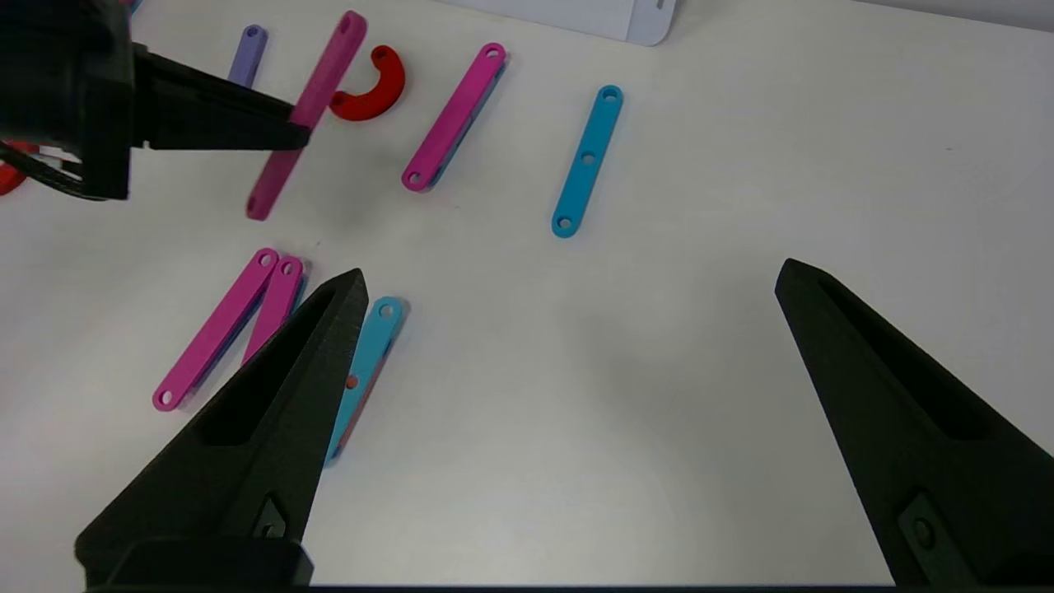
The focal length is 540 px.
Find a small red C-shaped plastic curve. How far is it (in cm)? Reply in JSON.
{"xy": [356, 108], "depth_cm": 40.8}
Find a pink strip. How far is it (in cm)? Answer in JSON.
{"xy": [221, 326], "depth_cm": 36.6}
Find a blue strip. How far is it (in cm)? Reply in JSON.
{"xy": [590, 153], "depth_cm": 36.9}
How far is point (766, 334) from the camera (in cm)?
32.1
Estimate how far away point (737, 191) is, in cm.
35.1
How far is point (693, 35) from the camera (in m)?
0.389
